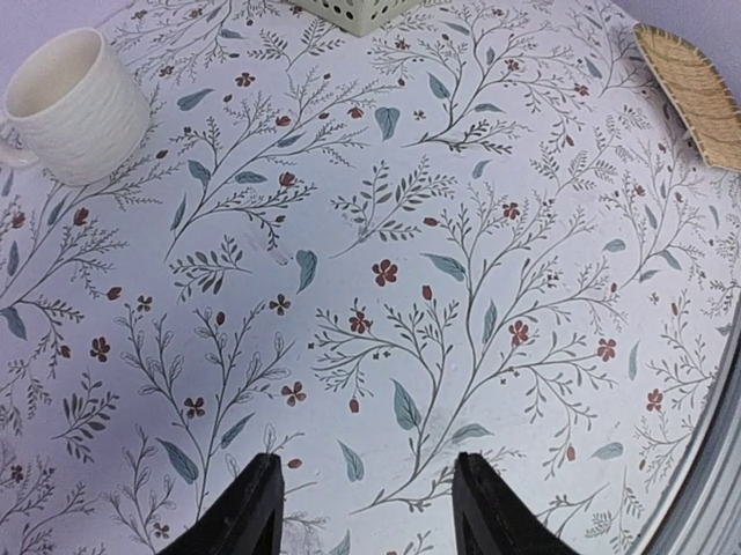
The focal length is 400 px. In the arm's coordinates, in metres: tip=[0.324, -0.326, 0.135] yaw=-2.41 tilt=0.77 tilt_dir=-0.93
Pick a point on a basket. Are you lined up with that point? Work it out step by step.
Basket: at (359, 16)
Going straight down, the gripper lands at: (349, 432)
Error right in the picture: about 0.001 m
Error up in the picture: about 0.320 m
Picture right, in the arm's axes = (cos(yaw), sin(yaw)) = (cos(-2.41), sin(-2.41)) = (-0.744, -0.668)
Picture up, in the arm's axes = (-sin(yaw), cos(yaw)) = (0.668, -0.744)
Move = error right * picture right + error up * picture up = 0.001 * (-0.744, -0.668) + 0.320 * (0.668, -0.744) = (0.213, -0.239) m
New position = tip + move = (0.324, -0.326) + (0.213, -0.239) = (0.537, -0.565) m
Length of the move = sqrt(0.213^2 + (-0.239)^2) = 0.320 m
Lined up (within 0.02 m)? 0.320 >= 0.02, so no
